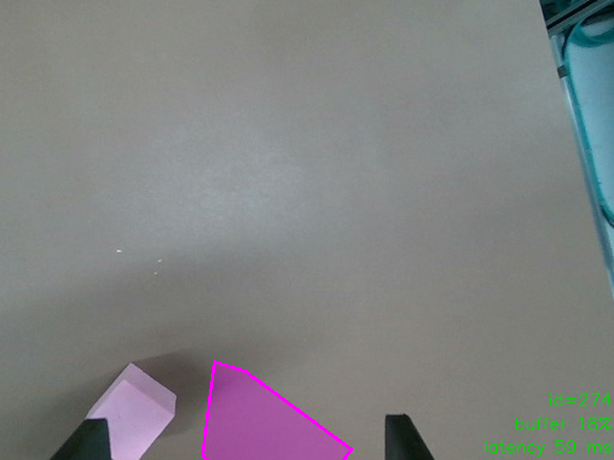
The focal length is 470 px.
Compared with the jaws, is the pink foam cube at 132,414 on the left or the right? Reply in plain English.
Left, as far as I can tell.
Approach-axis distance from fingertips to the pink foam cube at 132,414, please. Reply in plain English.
Looks like 244 mm.
